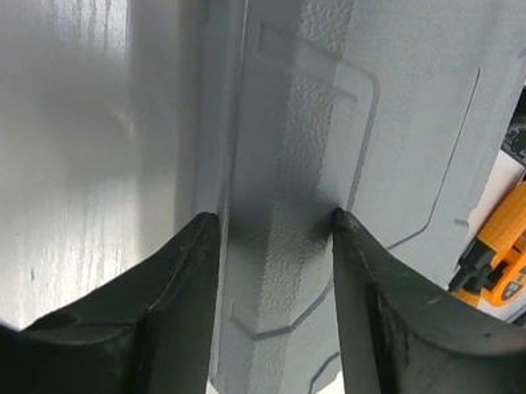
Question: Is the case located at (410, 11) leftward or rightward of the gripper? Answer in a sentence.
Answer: For the case located at (410, 11), it's right.

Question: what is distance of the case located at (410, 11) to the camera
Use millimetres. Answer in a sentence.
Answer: The depth is 118 mm.

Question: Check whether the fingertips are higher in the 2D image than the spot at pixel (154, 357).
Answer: Yes.

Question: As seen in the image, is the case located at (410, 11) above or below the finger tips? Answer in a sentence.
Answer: The case located at (410, 11) appears above the finger tips in the image.

